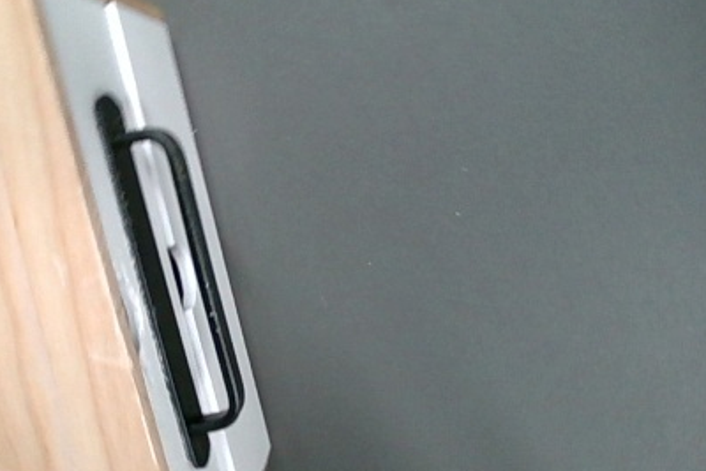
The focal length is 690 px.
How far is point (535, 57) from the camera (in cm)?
46.5
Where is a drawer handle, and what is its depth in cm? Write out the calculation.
Position in the image: (120, 142)
Endpoints: (138, 129), (219, 429)
Apparent size = √((219 - 138)² + (429 - 129)²) = 311 px
True size ≈ 16.6 cm
Depth = focal length · true size / apparent size = 690 · 16.6 / 311 = 36.8 cm
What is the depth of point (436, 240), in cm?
49.9
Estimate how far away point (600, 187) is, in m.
0.477
